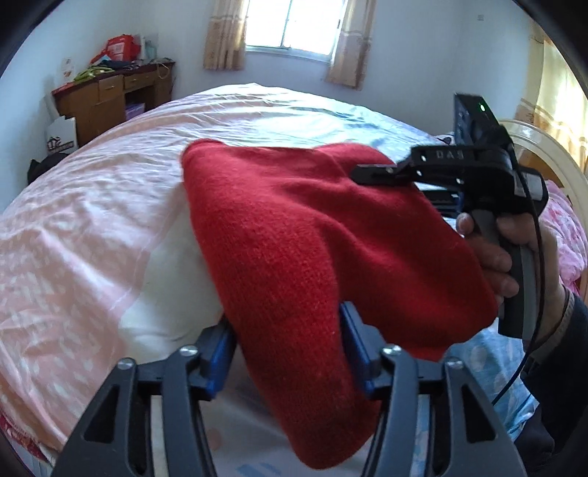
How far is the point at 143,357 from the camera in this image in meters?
0.095

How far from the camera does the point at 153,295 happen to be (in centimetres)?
12.2

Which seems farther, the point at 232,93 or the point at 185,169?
the point at 232,93

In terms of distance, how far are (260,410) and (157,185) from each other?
0.223 meters

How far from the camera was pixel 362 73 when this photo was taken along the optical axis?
4.874 ft

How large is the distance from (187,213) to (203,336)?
0.421 feet

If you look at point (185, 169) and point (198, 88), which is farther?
point (198, 88)

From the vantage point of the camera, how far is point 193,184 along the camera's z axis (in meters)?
0.138

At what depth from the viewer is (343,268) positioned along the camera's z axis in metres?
0.115

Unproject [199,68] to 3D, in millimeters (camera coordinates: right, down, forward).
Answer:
(-858, -1788, 1532)

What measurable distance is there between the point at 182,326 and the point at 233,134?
0.355 meters

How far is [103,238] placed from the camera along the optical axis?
0.457 ft

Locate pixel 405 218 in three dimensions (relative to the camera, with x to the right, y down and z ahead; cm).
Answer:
(7.9, -2.2, 13.5)

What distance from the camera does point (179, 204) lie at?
0.187m

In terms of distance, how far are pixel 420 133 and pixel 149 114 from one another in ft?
4.346

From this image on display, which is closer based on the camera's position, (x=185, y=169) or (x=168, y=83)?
(x=185, y=169)

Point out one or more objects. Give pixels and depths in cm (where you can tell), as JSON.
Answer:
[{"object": "red knit garment", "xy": [294, 228], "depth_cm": 10.5}, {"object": "bed", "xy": [92, 191]}]

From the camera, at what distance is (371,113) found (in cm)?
106.3
